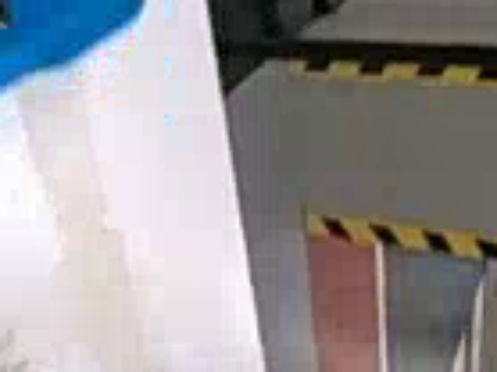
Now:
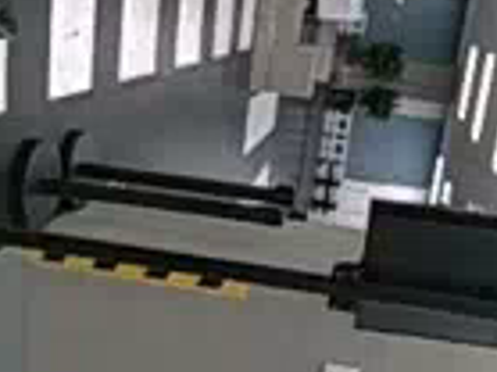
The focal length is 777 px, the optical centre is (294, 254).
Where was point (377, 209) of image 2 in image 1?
out of view
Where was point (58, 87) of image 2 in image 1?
out of view
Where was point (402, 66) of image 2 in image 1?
out of view
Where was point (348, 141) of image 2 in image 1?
out of view
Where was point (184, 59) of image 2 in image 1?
out of view
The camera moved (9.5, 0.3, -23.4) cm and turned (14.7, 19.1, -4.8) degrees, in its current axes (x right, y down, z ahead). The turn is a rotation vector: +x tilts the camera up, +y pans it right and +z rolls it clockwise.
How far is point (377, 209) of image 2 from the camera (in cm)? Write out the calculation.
Match in image 1: out of view, so can't triangulate
Depth ≈ 190.5 cm
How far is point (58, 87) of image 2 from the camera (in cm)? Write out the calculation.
Match in image 1: out of view, so can't triangulate
Depth ≈ 281.8 cm
